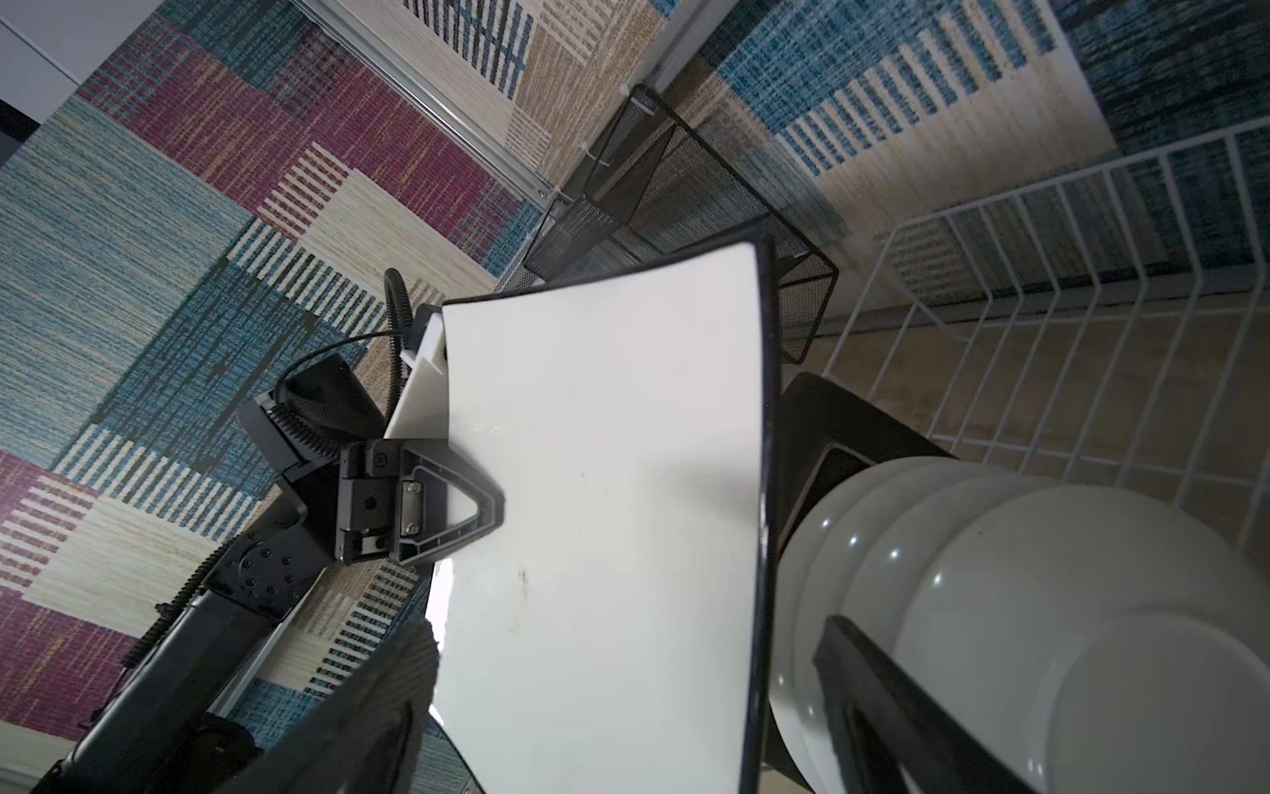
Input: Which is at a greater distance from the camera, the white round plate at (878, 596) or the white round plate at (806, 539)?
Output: white round plate at (806, 539)
